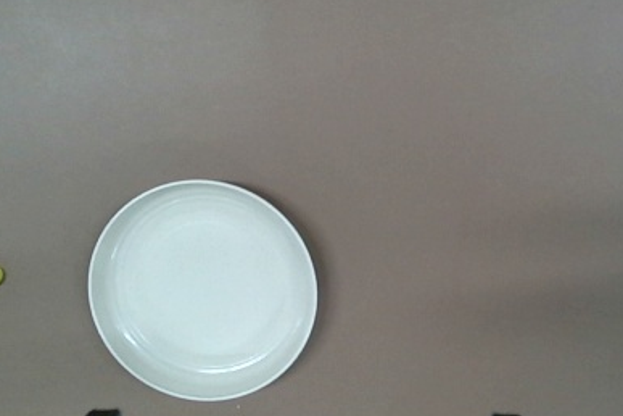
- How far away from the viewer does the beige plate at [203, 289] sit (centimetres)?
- 55.7 centimetres
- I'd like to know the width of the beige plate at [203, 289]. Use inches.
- 7.9 inches
